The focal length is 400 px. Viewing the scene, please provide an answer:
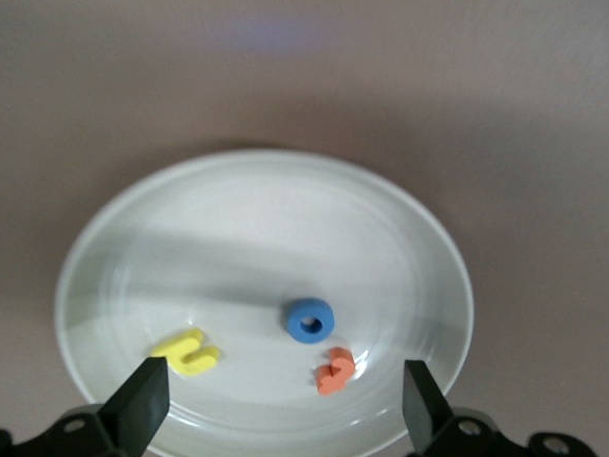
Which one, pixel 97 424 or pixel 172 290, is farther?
pixel 172 290

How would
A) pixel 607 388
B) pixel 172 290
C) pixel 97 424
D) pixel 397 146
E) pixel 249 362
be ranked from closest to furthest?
pixel 97 424 < pixel 397 146 < pixel 172 290 < pixel 249 362 < pixel 607 388

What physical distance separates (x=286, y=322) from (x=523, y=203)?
0.14 m

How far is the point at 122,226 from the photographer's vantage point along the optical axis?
17.7cm

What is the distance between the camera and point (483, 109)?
17.6cm

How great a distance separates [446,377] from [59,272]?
207mm

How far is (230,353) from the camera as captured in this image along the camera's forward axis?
0.23 meters

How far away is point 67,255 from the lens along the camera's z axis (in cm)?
20.0

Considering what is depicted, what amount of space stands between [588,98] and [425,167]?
7.8cm

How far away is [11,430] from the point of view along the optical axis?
0.25 metres

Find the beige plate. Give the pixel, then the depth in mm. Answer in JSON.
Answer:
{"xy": [261, 210], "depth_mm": 189}

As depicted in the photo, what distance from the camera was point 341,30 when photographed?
0.16 m

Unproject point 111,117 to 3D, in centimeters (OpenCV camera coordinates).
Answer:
(-8.2, -4.7, 17.2)

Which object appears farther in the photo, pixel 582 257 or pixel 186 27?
pixel 582 257

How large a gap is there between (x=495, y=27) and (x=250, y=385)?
221 millimetres

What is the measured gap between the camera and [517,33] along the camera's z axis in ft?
0.53

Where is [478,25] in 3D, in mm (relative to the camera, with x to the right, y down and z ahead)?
(71, -83, 161)

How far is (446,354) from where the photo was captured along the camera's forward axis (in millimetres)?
213
